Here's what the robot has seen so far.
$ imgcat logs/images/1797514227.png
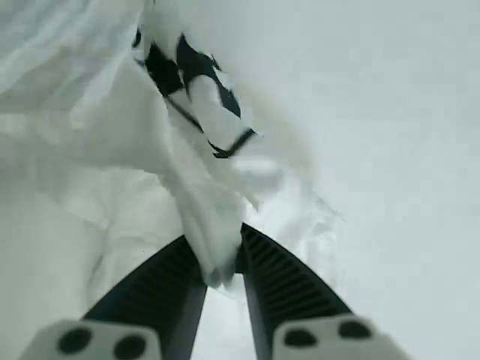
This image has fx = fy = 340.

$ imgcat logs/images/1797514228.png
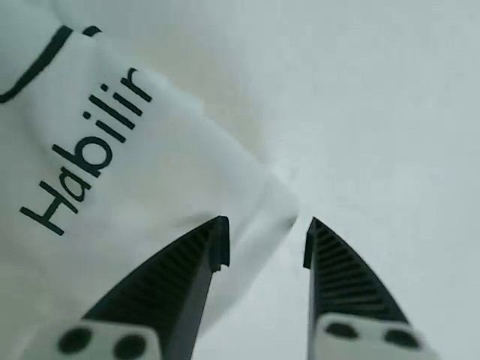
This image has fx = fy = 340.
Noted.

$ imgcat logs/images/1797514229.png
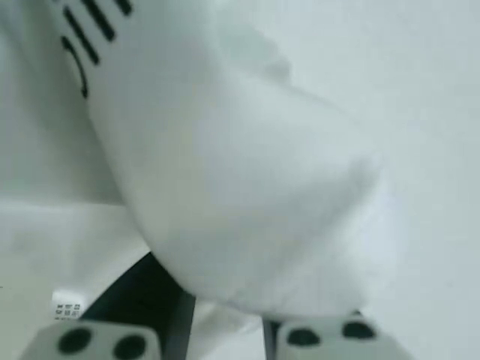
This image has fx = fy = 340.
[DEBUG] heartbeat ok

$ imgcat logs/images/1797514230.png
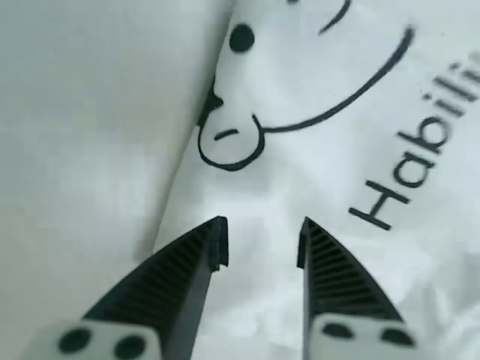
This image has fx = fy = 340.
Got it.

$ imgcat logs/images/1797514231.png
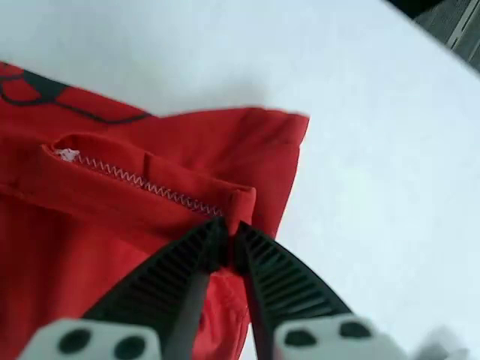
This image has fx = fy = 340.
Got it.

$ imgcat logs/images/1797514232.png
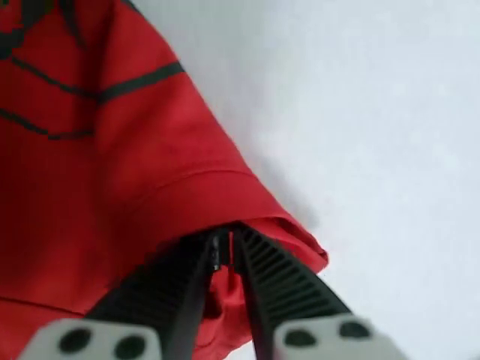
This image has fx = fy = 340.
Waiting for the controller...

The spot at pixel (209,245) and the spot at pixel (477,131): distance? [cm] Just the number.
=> 12.3
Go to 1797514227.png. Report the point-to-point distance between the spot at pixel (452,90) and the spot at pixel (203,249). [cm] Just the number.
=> 24.6
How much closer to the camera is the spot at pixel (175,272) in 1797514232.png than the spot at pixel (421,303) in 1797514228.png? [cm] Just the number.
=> 8.5
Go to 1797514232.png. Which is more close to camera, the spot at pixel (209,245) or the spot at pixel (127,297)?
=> spot at pixel (127,297)
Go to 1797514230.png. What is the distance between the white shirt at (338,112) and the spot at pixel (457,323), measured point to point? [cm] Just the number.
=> 13.5
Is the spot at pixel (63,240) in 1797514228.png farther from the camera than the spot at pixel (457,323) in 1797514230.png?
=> No
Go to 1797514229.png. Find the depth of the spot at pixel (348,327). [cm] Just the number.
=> 8.5
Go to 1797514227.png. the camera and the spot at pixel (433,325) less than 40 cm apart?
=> Yes
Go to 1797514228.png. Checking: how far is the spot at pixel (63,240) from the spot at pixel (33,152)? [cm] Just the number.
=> 3.9
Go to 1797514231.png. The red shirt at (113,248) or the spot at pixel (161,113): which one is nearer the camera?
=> red shirt at (113,248)
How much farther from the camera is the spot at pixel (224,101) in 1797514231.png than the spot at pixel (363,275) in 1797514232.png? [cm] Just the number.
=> 7.1
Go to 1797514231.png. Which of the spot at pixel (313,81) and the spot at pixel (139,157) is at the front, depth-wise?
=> spot at pixel (139,157)
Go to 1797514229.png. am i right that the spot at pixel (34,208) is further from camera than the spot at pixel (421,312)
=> No
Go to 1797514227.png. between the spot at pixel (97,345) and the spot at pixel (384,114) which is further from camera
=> spot at pixel (384,114)
